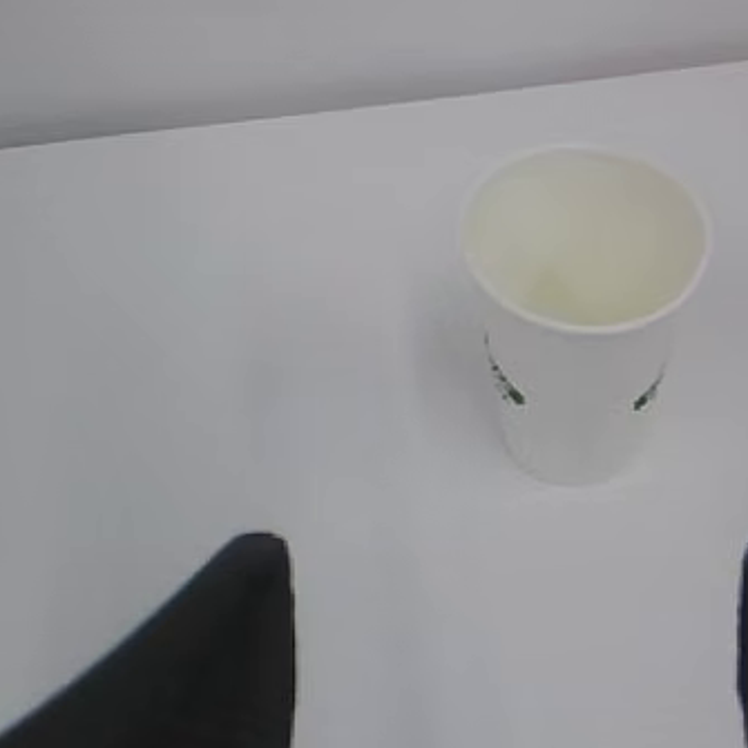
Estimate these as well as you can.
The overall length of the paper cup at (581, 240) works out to 12.5 cm.
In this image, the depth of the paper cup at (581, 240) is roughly 42.3 cm.
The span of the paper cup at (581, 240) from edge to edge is 6.7 cm.
